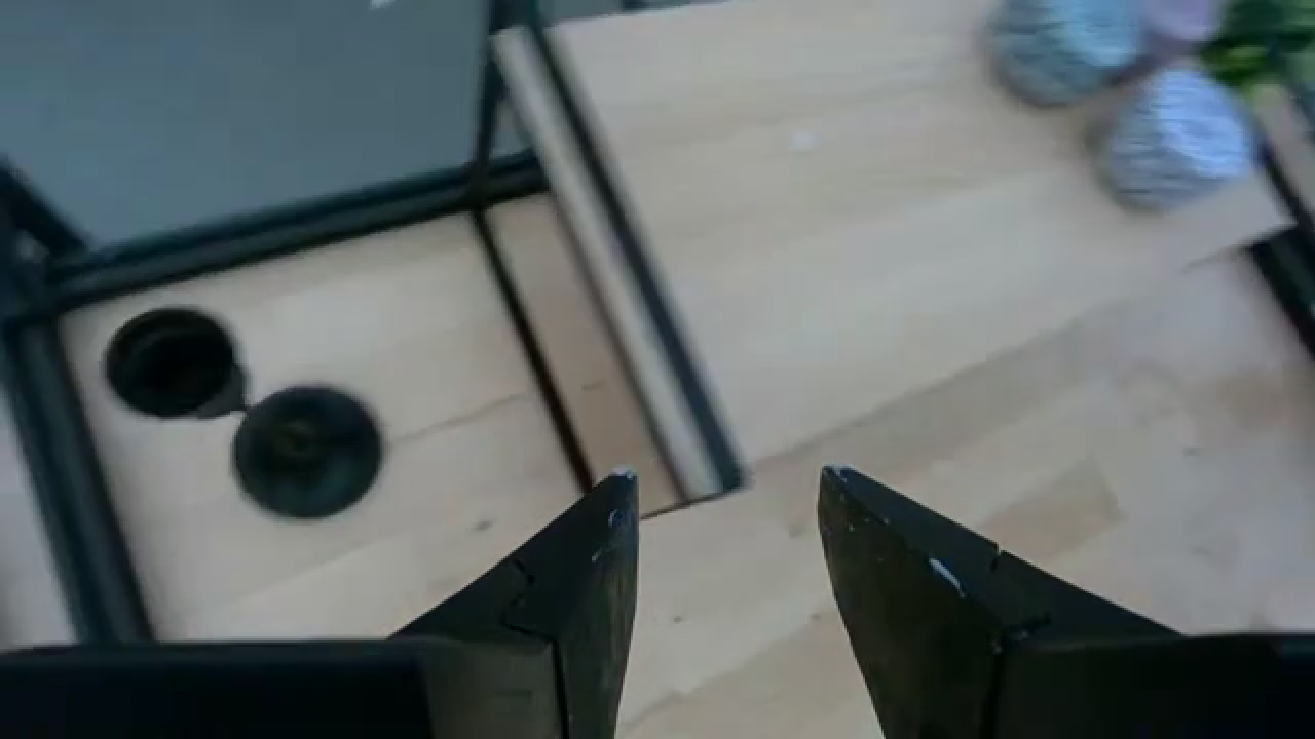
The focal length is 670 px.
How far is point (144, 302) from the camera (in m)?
0.329
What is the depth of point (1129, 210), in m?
0.341
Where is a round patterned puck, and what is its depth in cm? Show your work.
Location: (309, 444)
Endpoints: (307, 389), (307, 518)
Span in the image = 518 - 389 = 129 px
True span ~ 6.5 cm
Distance from the camera = focal length * true span / span in the image = 670 * 6.5 / 129 = 33.8 cm
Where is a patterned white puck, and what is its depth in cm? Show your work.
Location: (1180, 142)
Endpoints: (1143, 82), (1199, 194)
Span in the image = sqrt((1199 - 1143)**2 + (194 - 82)**2) = 125 px
True span ~ 6.0 cm
Distance from the camera = focal length * true span / span in the image = 670 * 6.0 / 125 = 32.2 cm
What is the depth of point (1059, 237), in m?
0.321
